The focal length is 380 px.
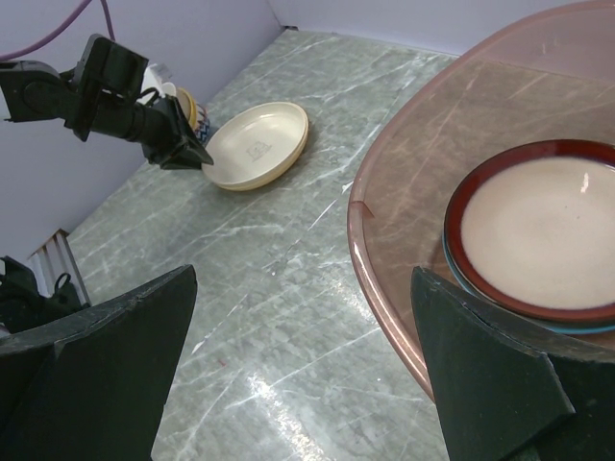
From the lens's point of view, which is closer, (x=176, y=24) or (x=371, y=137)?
(x=371, y=137)

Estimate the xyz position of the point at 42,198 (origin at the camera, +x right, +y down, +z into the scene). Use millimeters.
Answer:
(-574, -64, 789)

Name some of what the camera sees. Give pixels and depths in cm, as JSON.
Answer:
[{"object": "plastic bin", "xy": [384, 241], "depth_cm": 31.6}]

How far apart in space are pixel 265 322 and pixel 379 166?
0.842 ft

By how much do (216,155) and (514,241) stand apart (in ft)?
1.677

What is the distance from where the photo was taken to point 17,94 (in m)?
0.423

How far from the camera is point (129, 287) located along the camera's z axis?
0.632 metres

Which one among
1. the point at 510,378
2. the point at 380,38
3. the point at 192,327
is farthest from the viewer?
the point at 380,38

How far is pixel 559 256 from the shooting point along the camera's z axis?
0.361m

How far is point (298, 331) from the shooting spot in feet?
1.483

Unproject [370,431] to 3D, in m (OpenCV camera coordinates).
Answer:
(0.053, 0.195, 0.360)

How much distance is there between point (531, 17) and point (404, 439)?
1.324ft

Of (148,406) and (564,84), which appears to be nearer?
(148,406)

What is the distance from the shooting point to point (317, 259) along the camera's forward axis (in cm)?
49.8

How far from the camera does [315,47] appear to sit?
0.807m

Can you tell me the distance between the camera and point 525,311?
13.06 inches

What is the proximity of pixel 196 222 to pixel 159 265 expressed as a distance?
94mm

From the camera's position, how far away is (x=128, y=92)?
1.617 ft
